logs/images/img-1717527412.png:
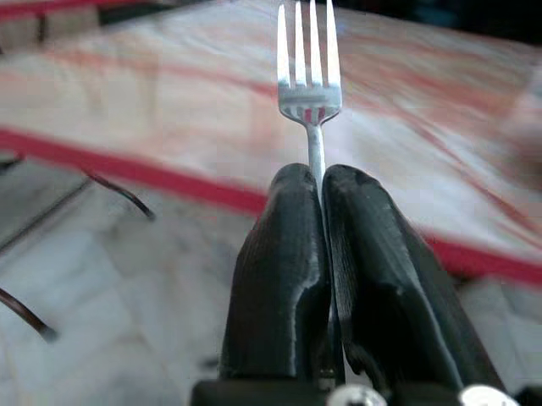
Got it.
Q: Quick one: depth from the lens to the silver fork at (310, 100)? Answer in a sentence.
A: The camera is 119 millimetres from the silver fork at (310, 100).
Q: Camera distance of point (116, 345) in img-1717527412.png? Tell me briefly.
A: Looks like 834 millimetres.
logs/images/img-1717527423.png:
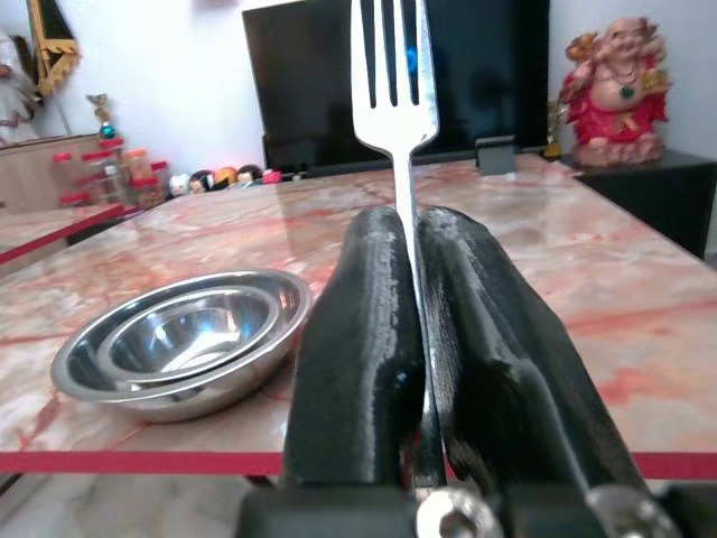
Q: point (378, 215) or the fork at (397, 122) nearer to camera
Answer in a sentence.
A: That would be point (378, 215).
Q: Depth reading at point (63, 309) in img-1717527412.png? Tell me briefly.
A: About 880 millimetres from the camera.
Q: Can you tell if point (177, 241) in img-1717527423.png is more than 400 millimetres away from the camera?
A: Yes
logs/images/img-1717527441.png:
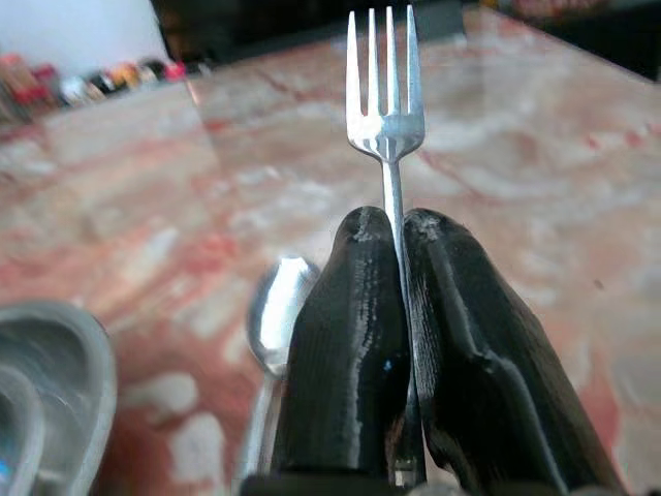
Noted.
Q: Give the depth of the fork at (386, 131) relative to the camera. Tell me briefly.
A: About 118 millimetres.
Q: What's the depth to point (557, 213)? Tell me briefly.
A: About 228 millimetres.
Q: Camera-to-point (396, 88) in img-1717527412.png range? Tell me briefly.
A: Around 363 millimetres.
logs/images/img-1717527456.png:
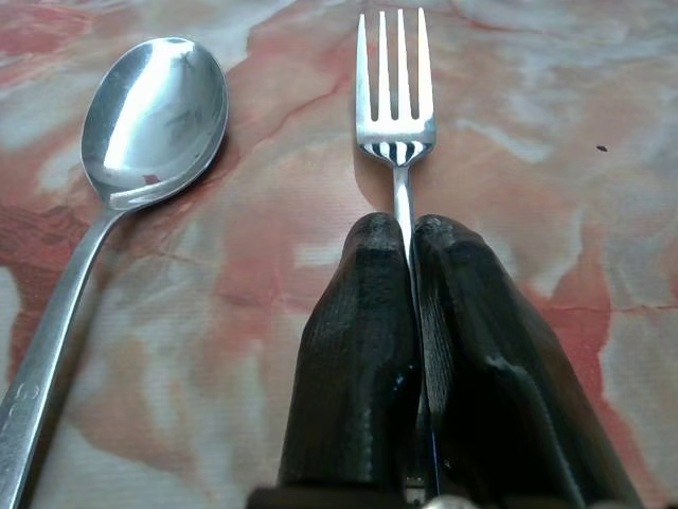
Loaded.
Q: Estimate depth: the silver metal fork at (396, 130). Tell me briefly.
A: Estimated at 137 millimetres.
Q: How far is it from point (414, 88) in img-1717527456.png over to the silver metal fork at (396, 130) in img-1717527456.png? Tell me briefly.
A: Best guess: 27 millimetres.
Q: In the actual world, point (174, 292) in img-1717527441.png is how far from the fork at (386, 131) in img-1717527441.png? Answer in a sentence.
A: I'd say 174 millimetres.
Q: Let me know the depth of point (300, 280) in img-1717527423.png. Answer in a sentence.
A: It's roughly 360 millimetres from the lens.
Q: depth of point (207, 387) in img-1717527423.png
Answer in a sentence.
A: It's roughly 269 millimetres from the lens.
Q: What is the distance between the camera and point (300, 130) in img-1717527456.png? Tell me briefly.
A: About 141 millimetres from the camera.
